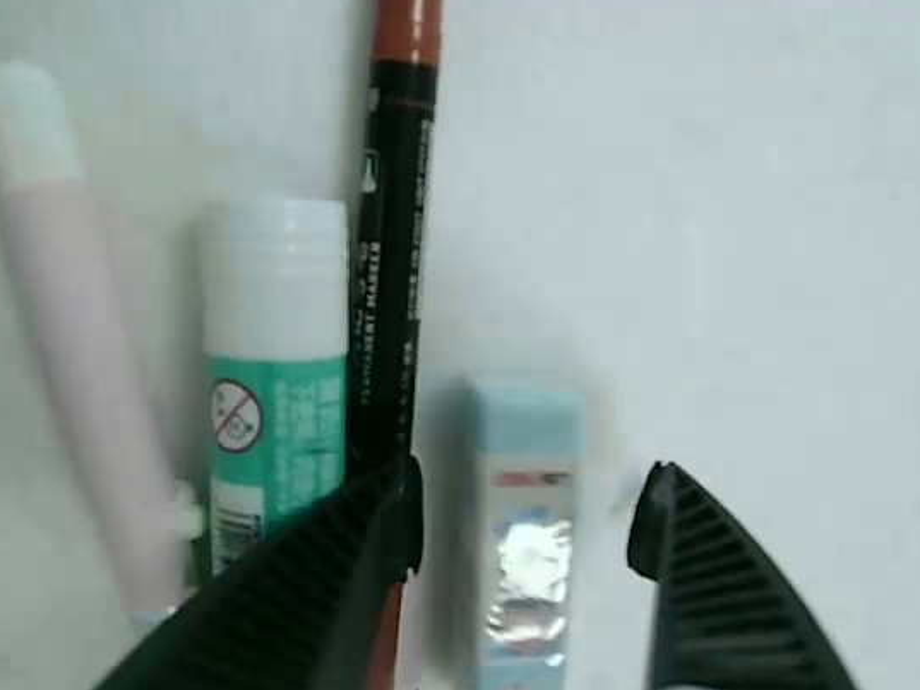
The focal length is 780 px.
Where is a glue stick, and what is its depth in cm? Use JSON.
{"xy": [274, 394], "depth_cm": 12.5}
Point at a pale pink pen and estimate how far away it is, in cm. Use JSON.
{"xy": [74, 309], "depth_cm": 12.7}
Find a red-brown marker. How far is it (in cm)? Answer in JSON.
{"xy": [389, 238], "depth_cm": 13.5}
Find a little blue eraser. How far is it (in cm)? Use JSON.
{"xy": [521, 565], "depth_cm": 14.4}
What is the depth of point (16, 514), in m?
0.147
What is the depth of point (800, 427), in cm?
16.8
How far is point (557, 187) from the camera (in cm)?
14.7
